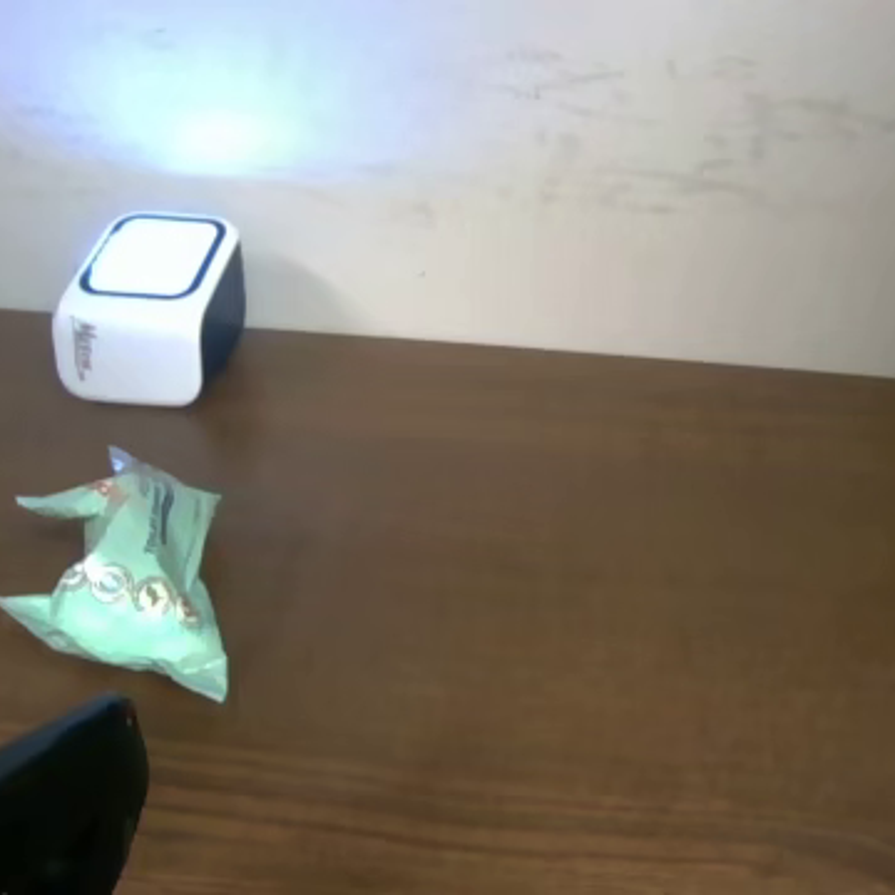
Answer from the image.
lateral correction for the green packet located at [128, 607]: left
forward gap from the gripper tips along the tool axis to the green packet located at [128, 607] (centimetres): 17.3
